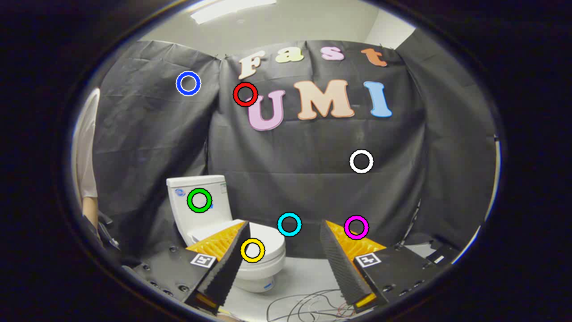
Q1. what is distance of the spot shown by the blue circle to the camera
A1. 71.0 cm

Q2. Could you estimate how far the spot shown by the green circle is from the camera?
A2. 63.1 cm

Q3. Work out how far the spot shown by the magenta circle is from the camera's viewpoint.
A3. 76.6 cm

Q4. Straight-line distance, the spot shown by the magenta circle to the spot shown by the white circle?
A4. 47.2 cm

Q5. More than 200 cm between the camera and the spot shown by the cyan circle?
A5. no

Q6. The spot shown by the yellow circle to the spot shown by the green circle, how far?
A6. 41.3 cm

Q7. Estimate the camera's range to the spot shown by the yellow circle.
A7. 42.7 cm

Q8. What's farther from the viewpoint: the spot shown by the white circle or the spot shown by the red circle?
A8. the spot shown by the red circle

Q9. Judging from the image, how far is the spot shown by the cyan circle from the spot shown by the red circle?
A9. 109.0 cm

